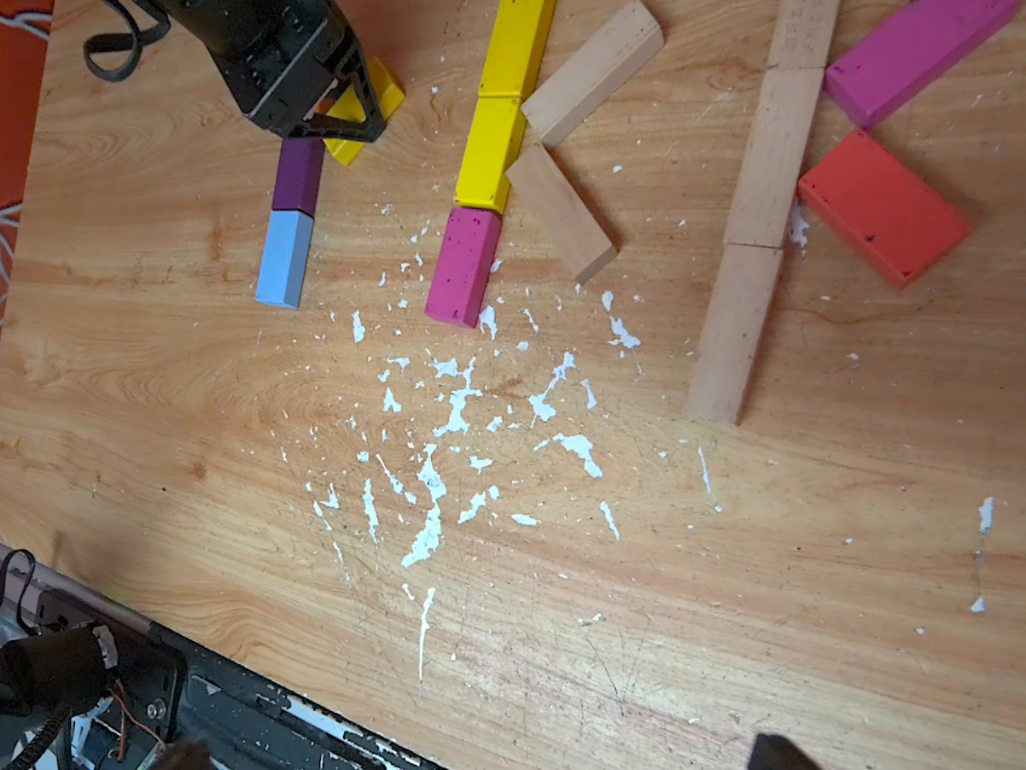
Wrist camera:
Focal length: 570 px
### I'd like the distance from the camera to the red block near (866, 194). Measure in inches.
It's roughly 9.5 inches from the lens.

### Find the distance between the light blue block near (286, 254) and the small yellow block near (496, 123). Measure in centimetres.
It's about 16.8 centimetres.

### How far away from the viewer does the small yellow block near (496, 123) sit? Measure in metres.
About 0.329 metres.

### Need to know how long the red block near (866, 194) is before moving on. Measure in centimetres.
6.0 centimetres or so.

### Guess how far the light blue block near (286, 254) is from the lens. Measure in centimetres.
39.9 centimetres from the camera.

